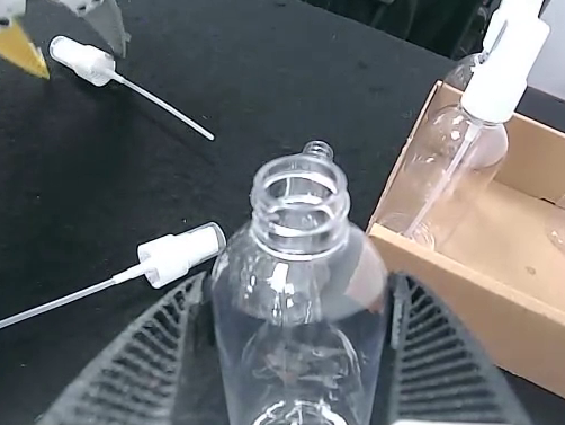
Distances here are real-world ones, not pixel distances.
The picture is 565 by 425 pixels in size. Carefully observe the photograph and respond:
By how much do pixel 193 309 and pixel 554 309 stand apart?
0.190m

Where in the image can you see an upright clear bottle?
[296,306]

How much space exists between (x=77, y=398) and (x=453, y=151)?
210mm

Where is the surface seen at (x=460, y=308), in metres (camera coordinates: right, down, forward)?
(0.088, 0.047, 0.253)

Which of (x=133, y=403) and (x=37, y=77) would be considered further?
(x=37, y=77)

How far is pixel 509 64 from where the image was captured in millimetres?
217

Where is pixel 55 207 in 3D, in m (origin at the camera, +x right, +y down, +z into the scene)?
(-0.131, -0.003, 0.296)

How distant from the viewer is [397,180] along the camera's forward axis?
0.954 ft

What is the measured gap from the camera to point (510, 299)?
237 millimetres

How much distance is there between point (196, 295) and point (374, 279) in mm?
42

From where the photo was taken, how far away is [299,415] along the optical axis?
0.412 ft

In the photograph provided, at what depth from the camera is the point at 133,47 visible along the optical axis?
0.397 m

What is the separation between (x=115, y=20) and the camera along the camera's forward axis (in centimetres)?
32.6

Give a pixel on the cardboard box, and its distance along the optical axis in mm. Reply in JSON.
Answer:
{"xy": [495, 290], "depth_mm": 238}

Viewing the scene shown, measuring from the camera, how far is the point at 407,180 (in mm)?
284

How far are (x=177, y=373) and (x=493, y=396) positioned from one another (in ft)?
0.192

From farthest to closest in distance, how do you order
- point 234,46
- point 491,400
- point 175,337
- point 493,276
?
point 234,46
point 493,276
point 175,337
point 491,400

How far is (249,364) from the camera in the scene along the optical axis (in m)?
0.120

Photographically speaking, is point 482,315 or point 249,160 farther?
point 249,160
